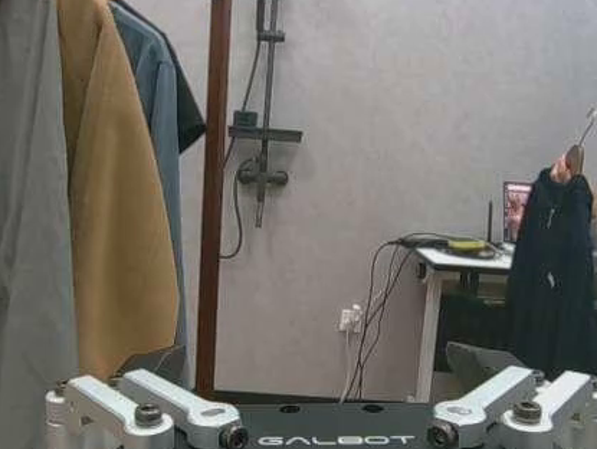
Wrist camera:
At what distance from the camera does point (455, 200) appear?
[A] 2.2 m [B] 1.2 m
[A]
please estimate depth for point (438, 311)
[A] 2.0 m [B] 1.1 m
[A]
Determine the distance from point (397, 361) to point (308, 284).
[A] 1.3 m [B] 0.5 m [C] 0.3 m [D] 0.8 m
[B]
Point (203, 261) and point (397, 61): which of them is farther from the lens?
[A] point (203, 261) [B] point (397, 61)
[B]
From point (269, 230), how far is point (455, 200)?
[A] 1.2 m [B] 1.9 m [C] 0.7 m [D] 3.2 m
[C]
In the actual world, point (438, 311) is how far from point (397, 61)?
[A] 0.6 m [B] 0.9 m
[B]
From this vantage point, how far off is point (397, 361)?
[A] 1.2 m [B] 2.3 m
[B]
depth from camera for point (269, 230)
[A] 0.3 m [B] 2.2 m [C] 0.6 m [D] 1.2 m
[B]
